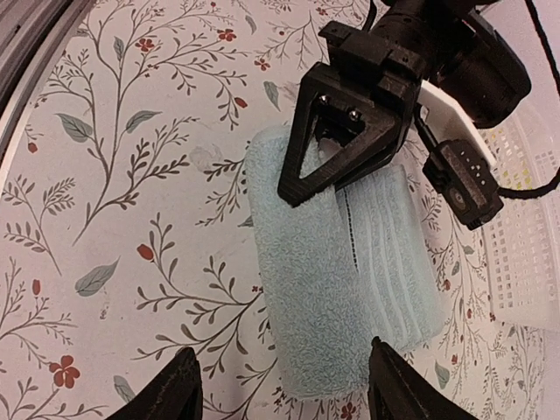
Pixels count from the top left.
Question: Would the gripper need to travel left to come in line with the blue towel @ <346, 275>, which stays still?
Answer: no

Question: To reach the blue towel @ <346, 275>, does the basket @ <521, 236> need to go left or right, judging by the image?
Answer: left

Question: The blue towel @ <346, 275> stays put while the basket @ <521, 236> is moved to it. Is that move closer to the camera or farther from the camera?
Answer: closer

